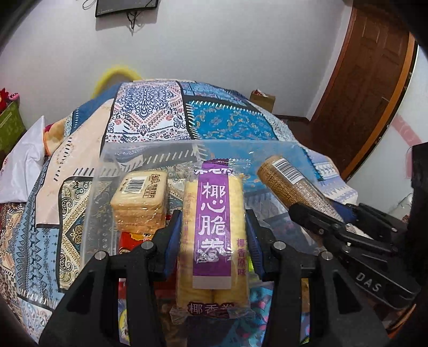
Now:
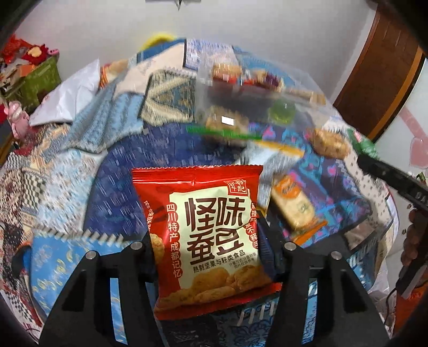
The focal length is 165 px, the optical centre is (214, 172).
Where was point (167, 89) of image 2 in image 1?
[80, 216]
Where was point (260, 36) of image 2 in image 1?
[228, 54]
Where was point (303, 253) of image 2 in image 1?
on the gripper
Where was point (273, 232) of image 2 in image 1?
on the gripper
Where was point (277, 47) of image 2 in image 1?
[248, 63]
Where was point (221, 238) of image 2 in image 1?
out of view
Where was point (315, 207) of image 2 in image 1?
out of view
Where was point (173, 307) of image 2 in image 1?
on the gripper
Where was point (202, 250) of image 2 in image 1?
out of view
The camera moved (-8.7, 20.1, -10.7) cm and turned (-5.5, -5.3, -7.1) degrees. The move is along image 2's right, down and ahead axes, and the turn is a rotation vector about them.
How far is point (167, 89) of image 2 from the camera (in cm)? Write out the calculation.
Match in image 1: (80, 216)
Lens distortion: too large to triangulate
Depth by eye: about 31.2 cm
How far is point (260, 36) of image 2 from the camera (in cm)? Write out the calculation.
Match in image 1: (228, 54)
Lens distortion: too large to triangulate
Depth by eye: about 101.4 cm
